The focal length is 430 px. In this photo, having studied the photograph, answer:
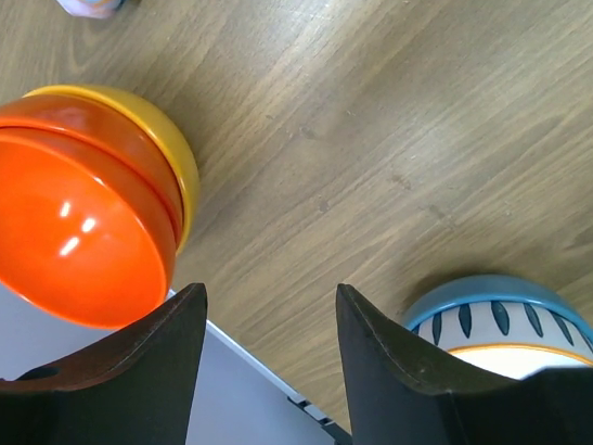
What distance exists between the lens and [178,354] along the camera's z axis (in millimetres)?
108

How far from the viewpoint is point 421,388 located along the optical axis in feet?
0.20

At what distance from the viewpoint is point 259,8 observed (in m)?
0.22

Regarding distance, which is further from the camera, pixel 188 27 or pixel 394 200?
pixel 394 200

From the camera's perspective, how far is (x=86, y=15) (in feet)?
0.68

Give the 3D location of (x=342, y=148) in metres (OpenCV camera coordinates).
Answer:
(0.026, -0.043, 0.249)

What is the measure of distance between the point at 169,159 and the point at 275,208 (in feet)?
0.29

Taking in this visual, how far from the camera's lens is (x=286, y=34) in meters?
0.22

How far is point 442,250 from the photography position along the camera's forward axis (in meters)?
0.27

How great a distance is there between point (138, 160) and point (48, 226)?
7.3 centimetres

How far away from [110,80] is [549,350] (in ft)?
0.92

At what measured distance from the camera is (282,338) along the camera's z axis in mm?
336

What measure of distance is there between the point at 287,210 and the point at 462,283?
115mm

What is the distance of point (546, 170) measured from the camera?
232mm

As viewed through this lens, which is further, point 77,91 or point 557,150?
point 557,150

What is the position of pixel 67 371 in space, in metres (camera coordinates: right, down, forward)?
(-0.040, 0.026, 0.071)

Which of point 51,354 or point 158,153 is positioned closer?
point 158,153

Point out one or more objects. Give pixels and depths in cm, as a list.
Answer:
- red-orange bowl [46,221]: 21.5 cm
- yellow-orange bowl [160,136]: 20.5 cm
